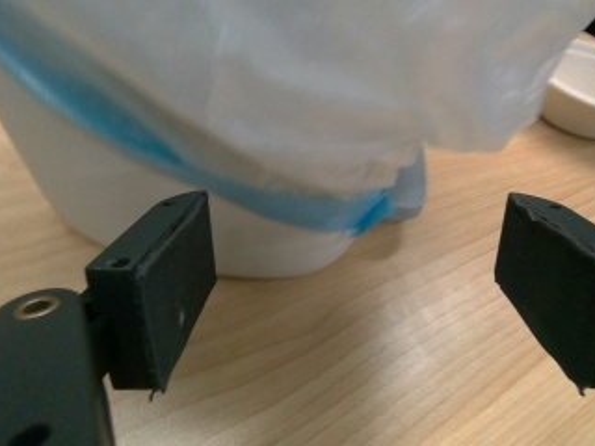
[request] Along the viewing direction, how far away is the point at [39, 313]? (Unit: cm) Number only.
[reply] 7.0
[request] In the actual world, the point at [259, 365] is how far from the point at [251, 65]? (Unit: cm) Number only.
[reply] 13.6
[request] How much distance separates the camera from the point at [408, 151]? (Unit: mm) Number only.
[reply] 138
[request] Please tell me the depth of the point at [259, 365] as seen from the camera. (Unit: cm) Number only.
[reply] 18.4
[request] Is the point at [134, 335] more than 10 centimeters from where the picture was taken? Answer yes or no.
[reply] no
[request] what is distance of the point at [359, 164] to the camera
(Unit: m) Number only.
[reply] 0.132
